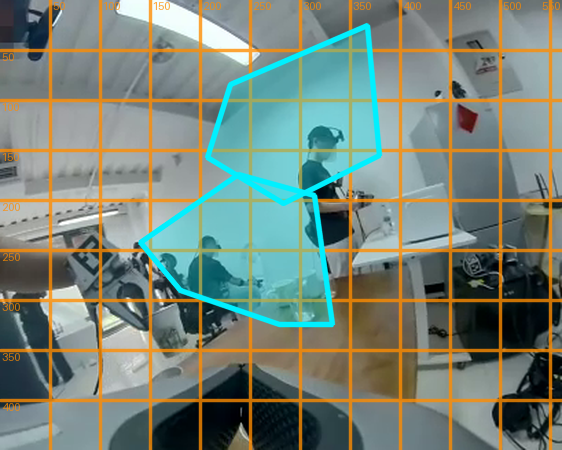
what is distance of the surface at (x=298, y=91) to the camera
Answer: Around 2.3 m.
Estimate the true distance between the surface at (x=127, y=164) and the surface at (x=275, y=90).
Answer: Around 2.6 m.
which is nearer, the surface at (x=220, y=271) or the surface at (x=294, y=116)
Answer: The surface at (x=220, y=271).
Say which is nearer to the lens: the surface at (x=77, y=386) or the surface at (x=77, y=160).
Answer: The surface at (x=77, y=386).
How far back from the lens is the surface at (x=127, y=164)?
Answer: Around 2.9 m.
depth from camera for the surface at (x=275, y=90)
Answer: Around 2.4 m.
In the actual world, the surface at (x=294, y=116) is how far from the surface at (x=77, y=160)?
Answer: Around 3.0 m.
